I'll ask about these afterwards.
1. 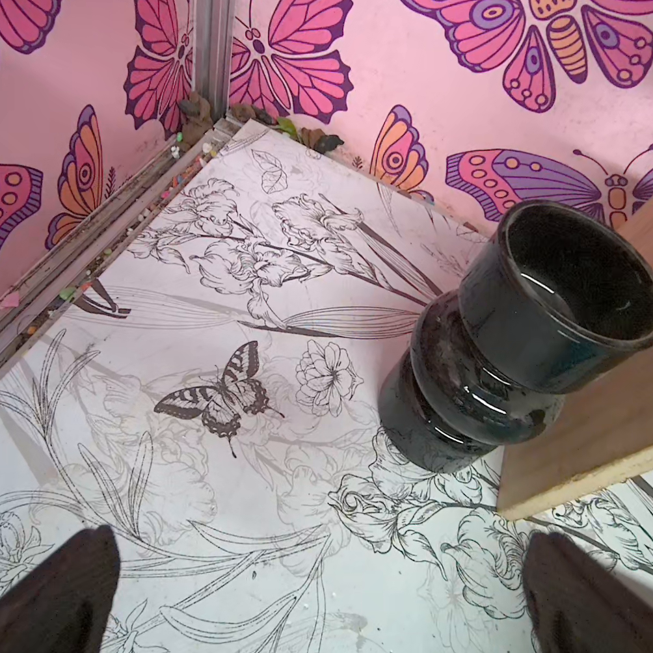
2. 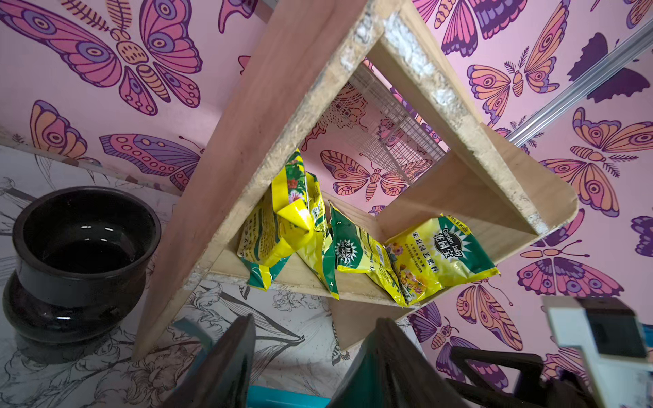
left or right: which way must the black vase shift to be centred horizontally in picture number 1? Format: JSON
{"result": "left"}
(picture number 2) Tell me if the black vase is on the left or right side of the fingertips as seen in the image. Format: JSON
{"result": "left"}
